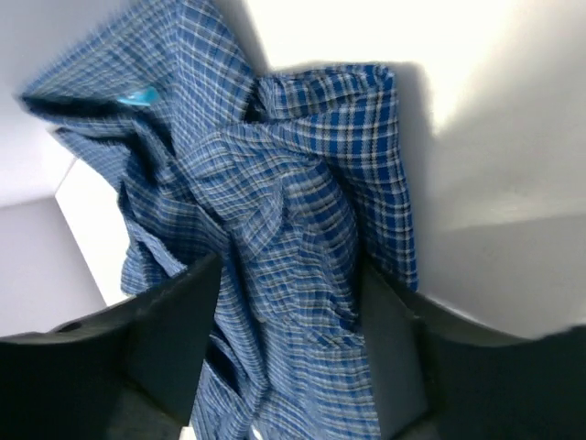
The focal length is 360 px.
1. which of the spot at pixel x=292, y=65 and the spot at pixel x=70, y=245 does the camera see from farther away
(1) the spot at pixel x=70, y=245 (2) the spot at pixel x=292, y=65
1
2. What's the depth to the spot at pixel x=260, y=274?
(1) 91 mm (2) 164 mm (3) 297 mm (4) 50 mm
2
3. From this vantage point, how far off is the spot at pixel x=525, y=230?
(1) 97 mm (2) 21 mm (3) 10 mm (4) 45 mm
1
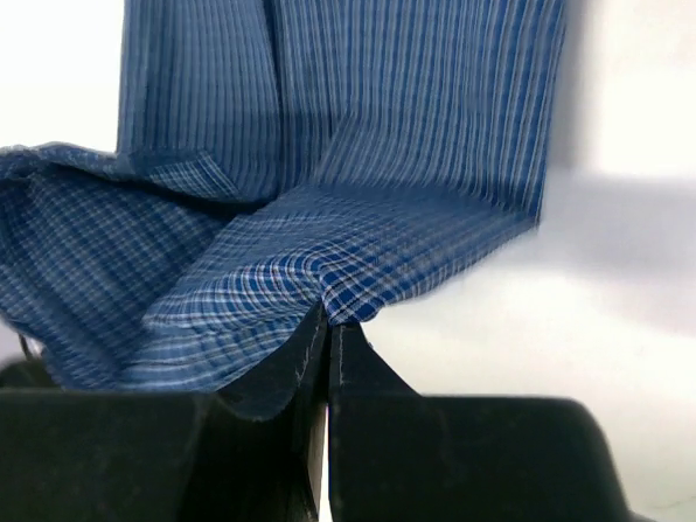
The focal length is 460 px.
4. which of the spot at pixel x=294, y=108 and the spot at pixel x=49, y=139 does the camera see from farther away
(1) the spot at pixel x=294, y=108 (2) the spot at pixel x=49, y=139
2
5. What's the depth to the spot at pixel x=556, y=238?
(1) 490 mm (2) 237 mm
2
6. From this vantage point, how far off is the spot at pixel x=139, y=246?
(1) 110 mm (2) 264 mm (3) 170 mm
2
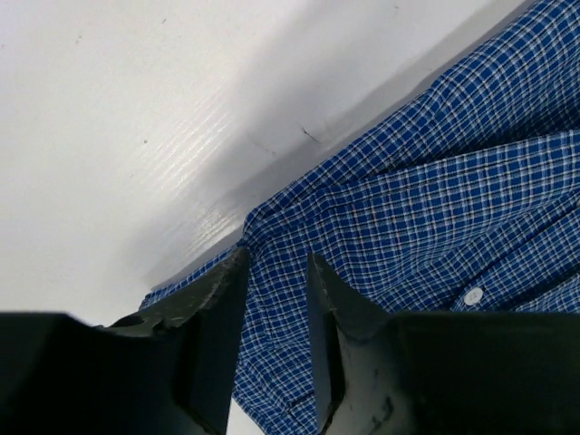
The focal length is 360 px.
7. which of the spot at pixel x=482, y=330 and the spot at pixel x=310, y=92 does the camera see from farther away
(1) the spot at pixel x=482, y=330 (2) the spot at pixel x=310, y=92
2
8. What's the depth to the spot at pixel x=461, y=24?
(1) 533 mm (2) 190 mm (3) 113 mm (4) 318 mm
2
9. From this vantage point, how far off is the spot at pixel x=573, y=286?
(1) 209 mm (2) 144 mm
1
